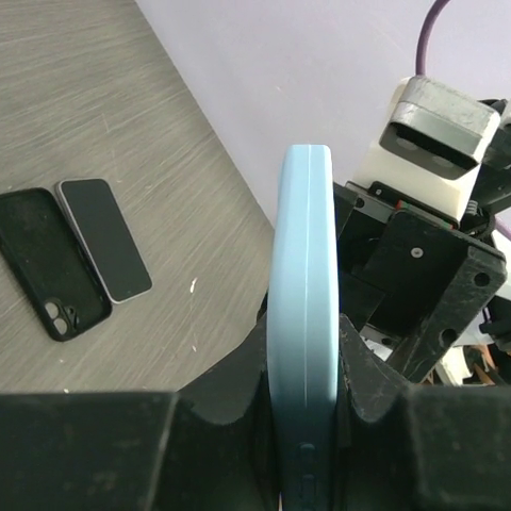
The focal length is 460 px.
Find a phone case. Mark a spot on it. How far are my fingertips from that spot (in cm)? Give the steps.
Where the fingertips would meet: pixel (302, 313), depth ~ 14.9 cm
Phone case: pixel (21, 215), depth ~ 44.7 cm
Forward = object depth - fingertip depth = 44.7 - 14.9 = 29.8 cm
Right of the fingertips ~ -28.1 cm
Down from the fingertips ~ -5.9 cm
Total distance = sqrt(forward**2 + right**2 + down**2) = sqrt(29.8**2 + (-28.1)**2 + (-5.9)**2) = 41.4 cm
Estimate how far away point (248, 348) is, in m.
0.102
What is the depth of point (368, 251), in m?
0.249
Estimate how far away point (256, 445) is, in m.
0.070
